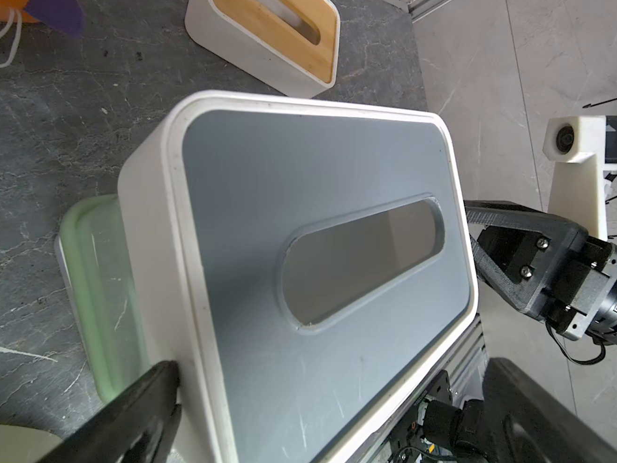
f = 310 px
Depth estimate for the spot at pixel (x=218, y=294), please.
3.7 in
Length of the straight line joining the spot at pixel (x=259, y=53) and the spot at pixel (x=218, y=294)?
13.2 in
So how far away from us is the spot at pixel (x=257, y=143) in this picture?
4.1 in
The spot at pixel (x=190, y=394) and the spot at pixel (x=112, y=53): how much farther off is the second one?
8.0 in
